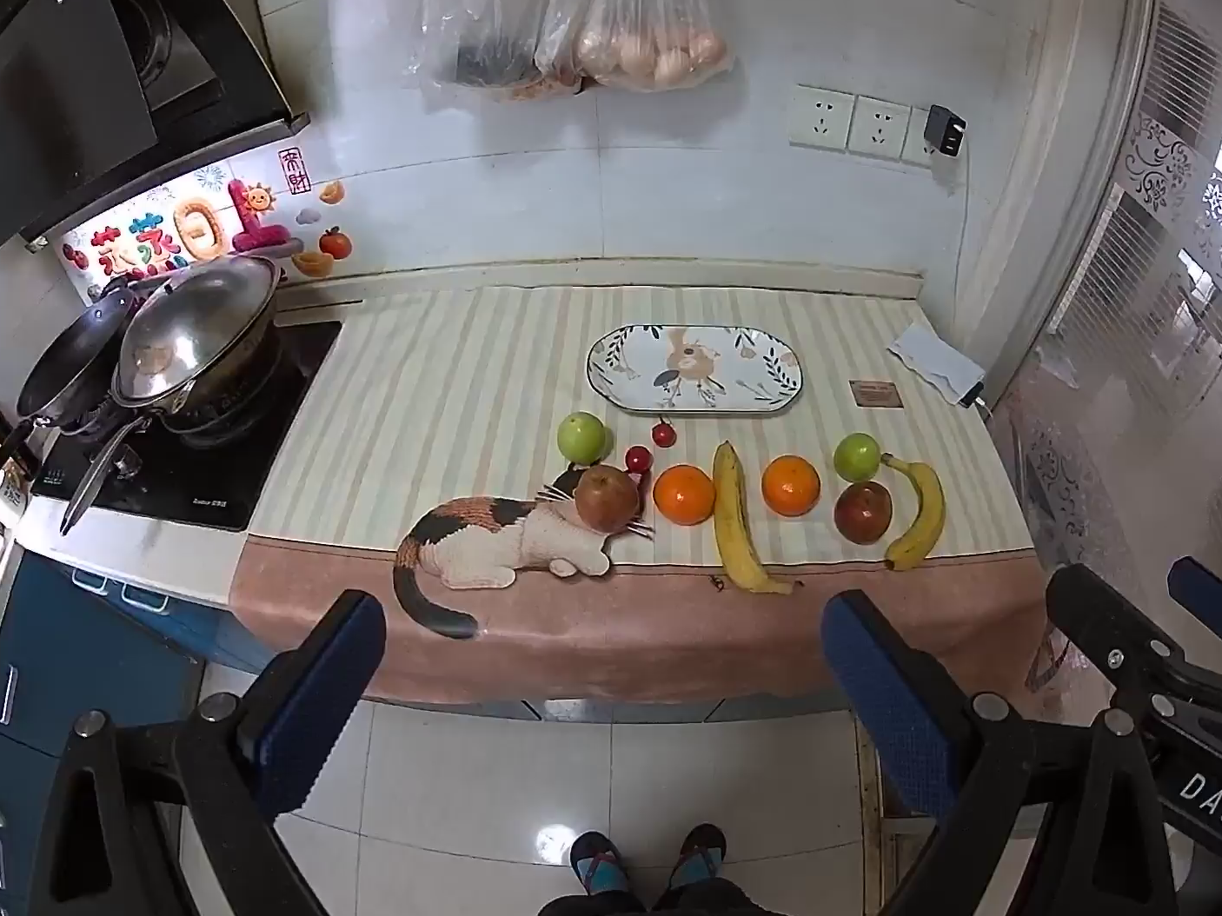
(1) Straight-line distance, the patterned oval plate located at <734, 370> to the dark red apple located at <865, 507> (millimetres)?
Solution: 269 mm
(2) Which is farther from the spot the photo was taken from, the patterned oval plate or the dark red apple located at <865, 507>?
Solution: the patterned oval plate
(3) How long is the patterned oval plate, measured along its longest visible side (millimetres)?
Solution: 282 mm
